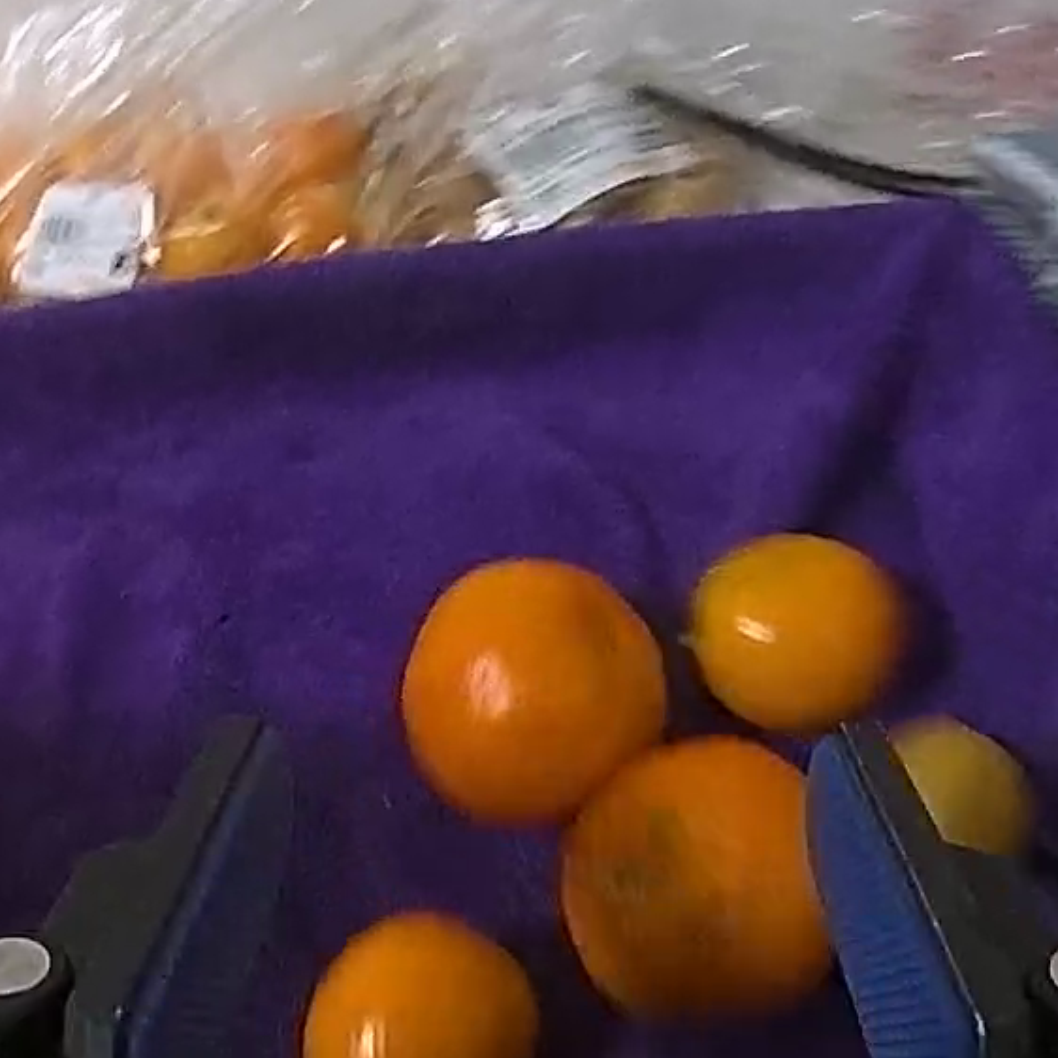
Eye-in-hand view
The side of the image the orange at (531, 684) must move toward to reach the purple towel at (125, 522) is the left.
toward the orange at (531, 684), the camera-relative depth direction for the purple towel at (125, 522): closer
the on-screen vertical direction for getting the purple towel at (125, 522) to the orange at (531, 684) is down
